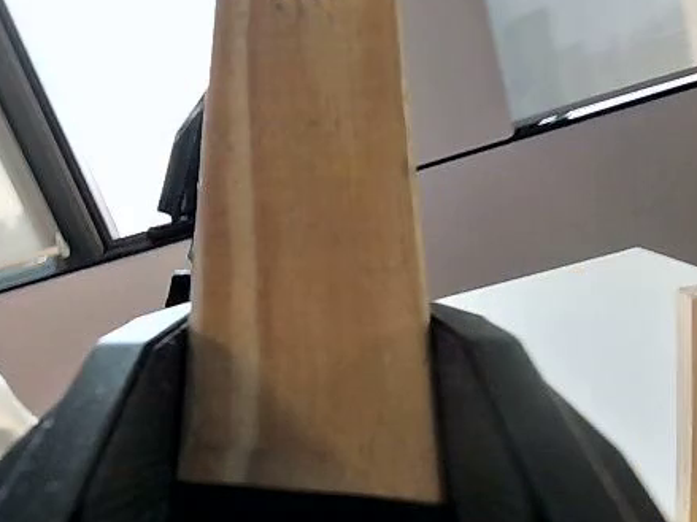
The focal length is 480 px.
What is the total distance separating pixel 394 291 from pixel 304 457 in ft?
0.102

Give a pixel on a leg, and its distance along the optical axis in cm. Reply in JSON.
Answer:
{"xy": [305, 162], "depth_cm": 9.1}

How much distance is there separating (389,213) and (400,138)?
1.6 cm

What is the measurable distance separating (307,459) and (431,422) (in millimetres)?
21

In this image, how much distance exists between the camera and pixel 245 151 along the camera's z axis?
3.57 inches

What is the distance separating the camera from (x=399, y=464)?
75mm

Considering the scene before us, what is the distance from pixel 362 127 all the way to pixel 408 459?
0.060m

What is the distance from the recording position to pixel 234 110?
93mm

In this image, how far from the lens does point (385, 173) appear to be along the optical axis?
9.1cm

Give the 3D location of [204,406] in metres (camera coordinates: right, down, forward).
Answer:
(-0.024, 0.024, 0.076)

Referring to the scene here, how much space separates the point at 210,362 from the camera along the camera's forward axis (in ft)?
0.257

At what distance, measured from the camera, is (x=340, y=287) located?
8.3 cm

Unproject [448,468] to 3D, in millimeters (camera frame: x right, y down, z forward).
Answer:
(16, 33, 75)

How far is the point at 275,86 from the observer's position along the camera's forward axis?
9.5cm

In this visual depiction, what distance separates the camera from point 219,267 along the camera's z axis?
0.084 metres
